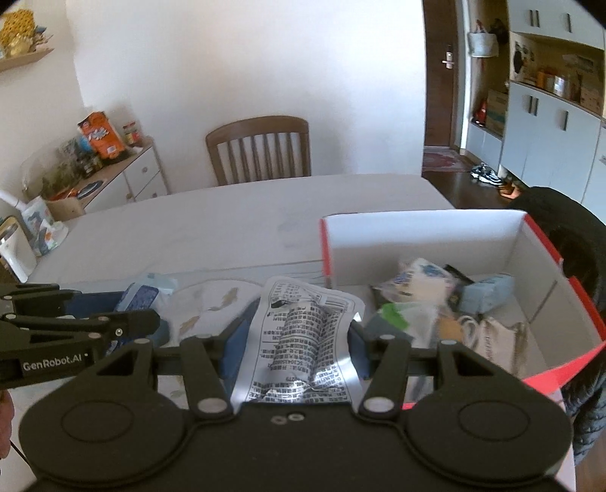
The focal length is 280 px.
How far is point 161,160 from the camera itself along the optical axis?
4.007 feet

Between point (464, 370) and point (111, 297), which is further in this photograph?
point (111, 297)

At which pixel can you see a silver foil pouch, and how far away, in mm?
(303, 341), 132 mm

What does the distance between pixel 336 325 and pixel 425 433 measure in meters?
0.095

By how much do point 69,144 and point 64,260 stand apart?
79.1cm

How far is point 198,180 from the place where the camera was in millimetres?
1307

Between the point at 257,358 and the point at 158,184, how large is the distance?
1335 mm

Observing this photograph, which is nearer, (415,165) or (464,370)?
(464,370)

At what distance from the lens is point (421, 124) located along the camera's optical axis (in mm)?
1123

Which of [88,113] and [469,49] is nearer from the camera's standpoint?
[88,113]

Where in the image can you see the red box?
[545, 242]

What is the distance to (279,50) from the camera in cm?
92.5

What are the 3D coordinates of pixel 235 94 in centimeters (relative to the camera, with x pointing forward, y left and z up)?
(104.6, 26.7, 70.9)

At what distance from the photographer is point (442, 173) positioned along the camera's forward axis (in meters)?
2.267

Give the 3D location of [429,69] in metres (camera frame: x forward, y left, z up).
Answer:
(2.140, -1.338, 1.922)

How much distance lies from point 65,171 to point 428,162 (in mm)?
2807

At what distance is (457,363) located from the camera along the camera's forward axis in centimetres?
7.5

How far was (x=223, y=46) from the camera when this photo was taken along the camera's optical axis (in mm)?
897

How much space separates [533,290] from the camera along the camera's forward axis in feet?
0.873
